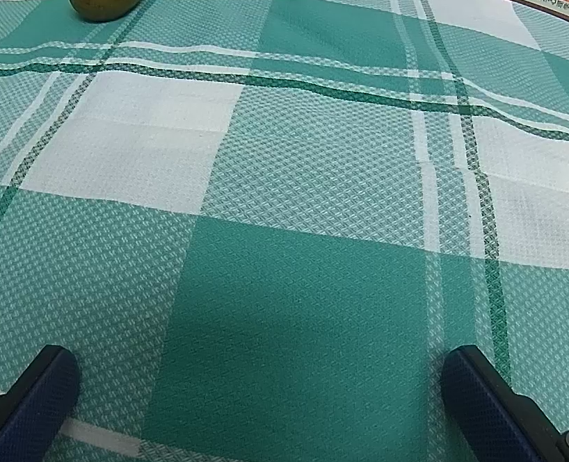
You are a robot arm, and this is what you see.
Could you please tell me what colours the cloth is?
The cloth is green and white.

what is distance of the green-and-white checked cloth at (252, 178) to the camera
14.9 centimeters

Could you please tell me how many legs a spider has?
Eight legs

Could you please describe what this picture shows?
A checked cloth covers the surface in front of a gripper, whose two dark fingertips show at the bottom corners, with a rounded brownish-green object partly visible at the top left.

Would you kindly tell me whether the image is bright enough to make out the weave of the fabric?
Yes, the lighting is good enough to see the fabric's weave.

